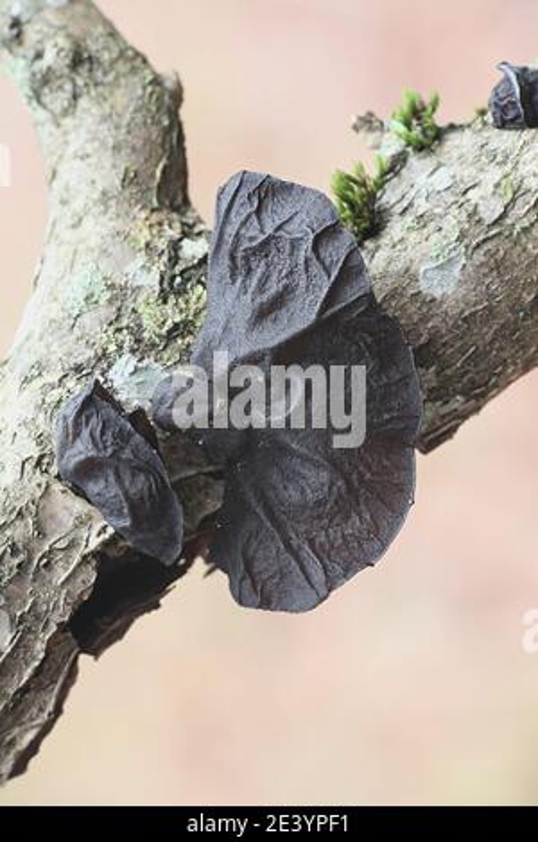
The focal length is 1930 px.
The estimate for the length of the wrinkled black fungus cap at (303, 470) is 2 inches.
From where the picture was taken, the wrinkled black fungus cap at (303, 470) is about 9 inches away.
